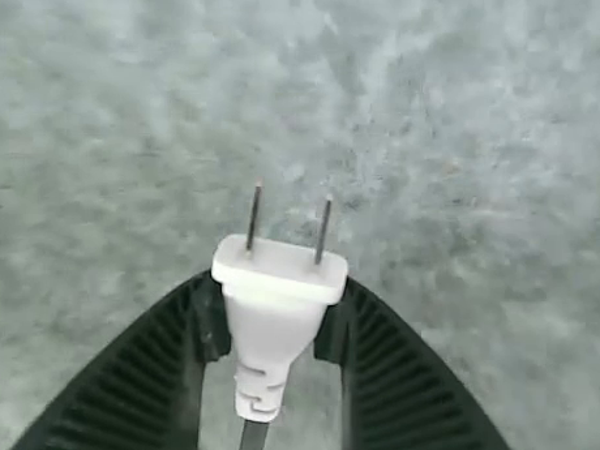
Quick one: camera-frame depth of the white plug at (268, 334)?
Roughly 12.5 cm
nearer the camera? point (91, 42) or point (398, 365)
Point (398, 365)
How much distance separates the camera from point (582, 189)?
Roughly 17.7 cm
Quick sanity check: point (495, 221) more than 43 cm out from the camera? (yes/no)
No
